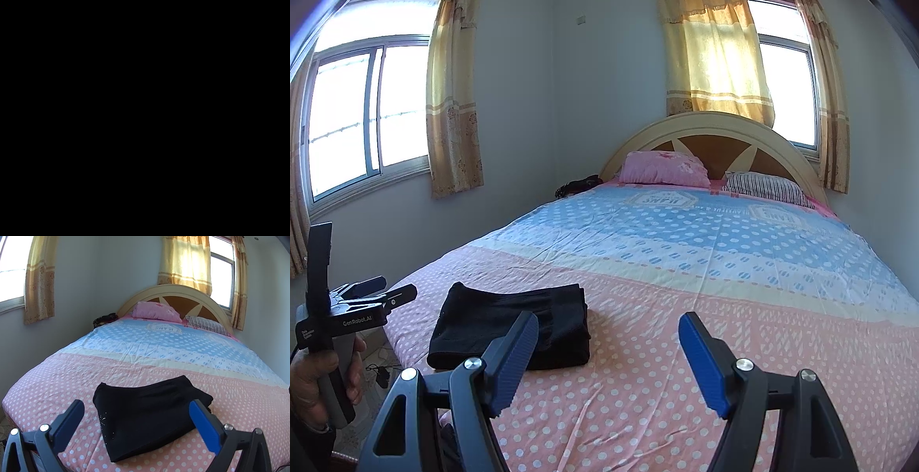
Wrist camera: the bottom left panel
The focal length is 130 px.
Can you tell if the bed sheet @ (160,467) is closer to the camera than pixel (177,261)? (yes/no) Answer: yes
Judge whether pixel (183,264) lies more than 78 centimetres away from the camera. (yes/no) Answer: yes
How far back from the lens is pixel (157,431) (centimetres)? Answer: Pixel (157,431) has a depth from the camera of 20.7 centimetres.
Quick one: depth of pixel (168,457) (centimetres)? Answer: The range from the camera to pixel (168,457) is 18.3 centimetres.
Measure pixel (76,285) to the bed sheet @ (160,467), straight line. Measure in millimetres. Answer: The distance of pixel (76,285) from the bed sheet @ (160,467) is about 1994 millimetres.
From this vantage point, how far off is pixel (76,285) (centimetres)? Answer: Pixel (76,285) lies at roughly 141.1 centimetres from the camera.
